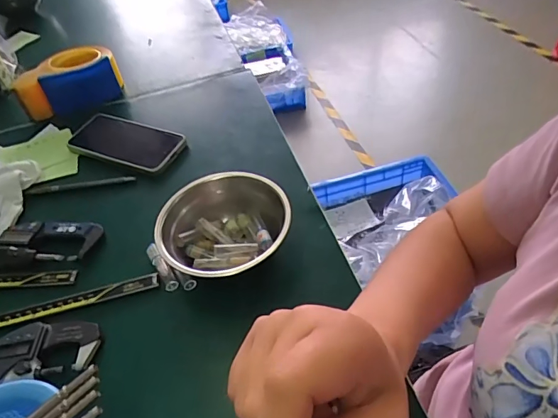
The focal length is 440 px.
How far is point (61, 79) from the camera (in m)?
0.629
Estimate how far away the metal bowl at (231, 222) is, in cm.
43.5
